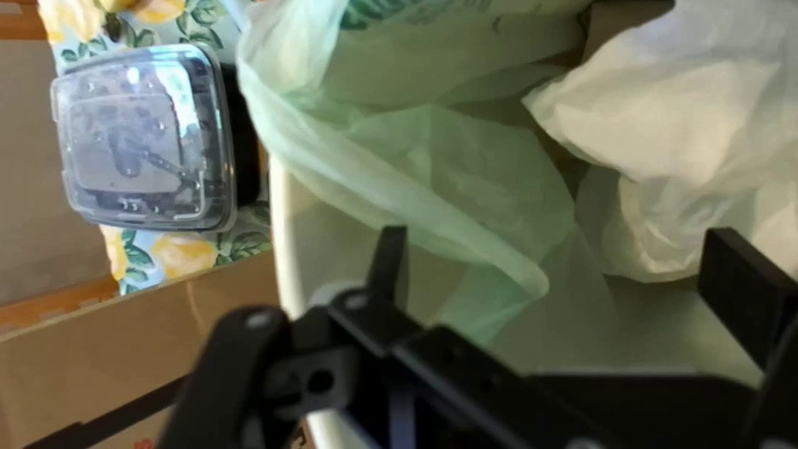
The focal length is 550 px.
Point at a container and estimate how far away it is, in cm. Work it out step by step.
Location: (156, 129)
Edges: (143, 48), (169, 230)
Apparent size = sqrt((169 - 143)**2 + (230 - 48)**2) = 184 px
Physical size ~ 15.0 cm
Depth = focal length * physical size / apparent size = 550 * 15.0 / 184 = 44.8 cm
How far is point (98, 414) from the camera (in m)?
0.307
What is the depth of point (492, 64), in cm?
20.4
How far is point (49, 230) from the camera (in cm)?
132.4
